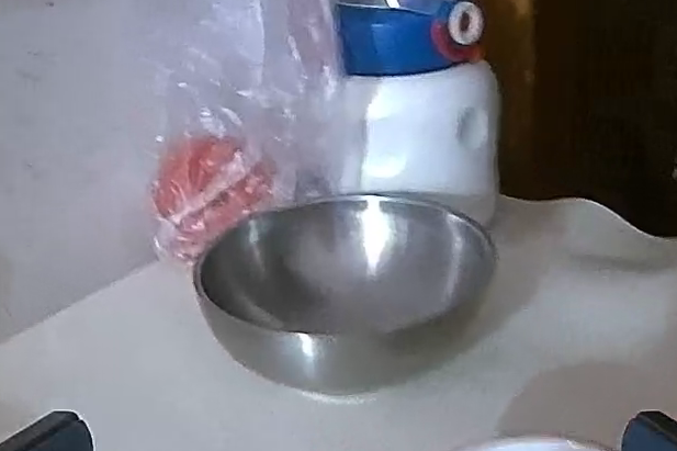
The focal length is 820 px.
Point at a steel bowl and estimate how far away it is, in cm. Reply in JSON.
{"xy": [333, 295], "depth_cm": 37.0}
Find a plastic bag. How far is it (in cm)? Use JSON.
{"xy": [247, 87], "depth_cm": 36.5}
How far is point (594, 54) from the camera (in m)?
0.565
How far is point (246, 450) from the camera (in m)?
0.310
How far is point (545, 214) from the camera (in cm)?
46.9
